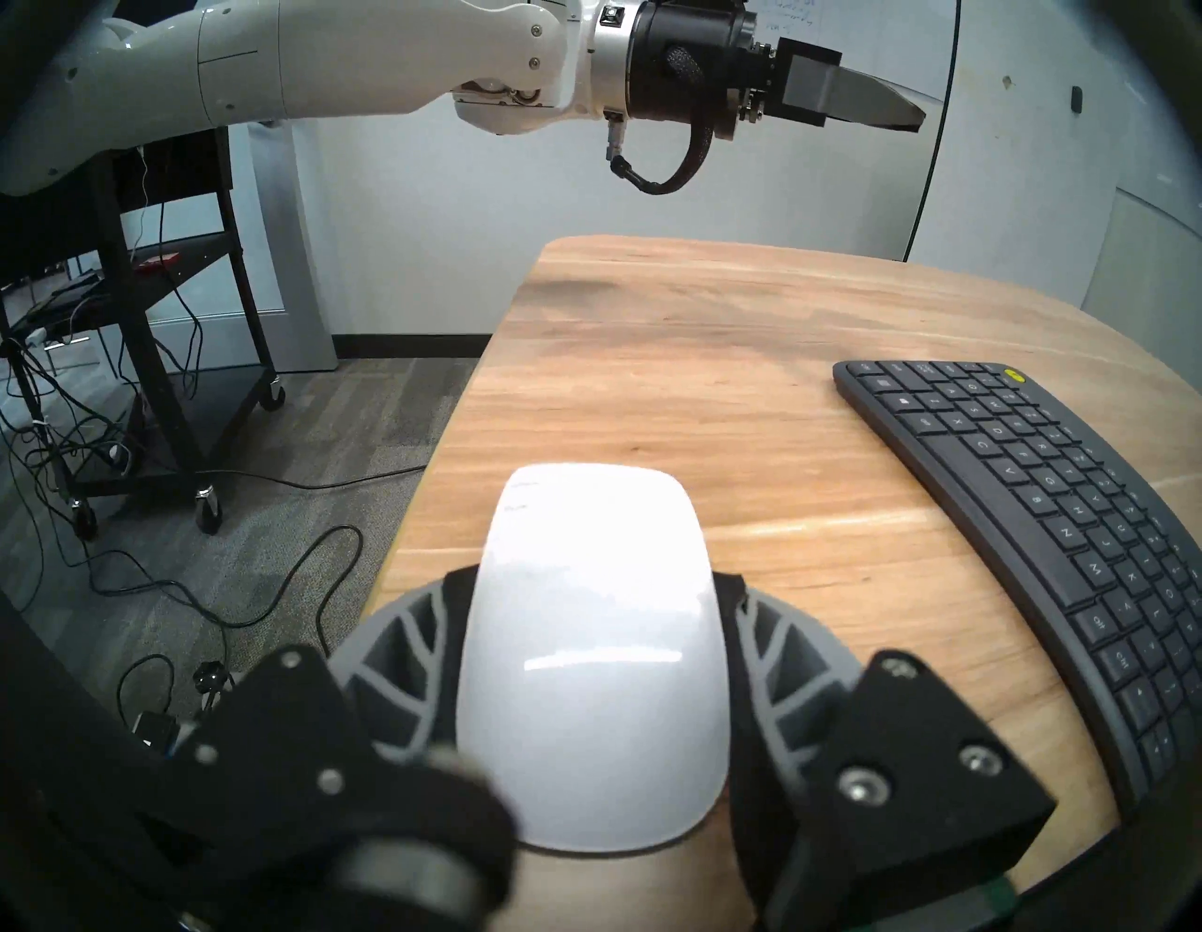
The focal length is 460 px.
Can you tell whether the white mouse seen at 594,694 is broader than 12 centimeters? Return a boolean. false
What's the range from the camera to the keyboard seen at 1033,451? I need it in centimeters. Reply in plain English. From where the picture was taken, the keyboard seen at 1033,451 is about 17.0 centimeters away.
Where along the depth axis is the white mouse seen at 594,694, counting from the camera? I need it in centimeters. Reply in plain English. The white mouse seen at 594,694 has a depth from the camera of 8.0 centimeters.
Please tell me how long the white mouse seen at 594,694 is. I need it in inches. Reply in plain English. Based on the photo, the length of the white mouse seen at 594,694 is estimated at 3.4 inches.
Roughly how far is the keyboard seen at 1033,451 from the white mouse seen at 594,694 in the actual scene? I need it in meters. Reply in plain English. The keyboard seen at 1033,451 and the white mouse seen at 594,694 are 0.218 meters apart.
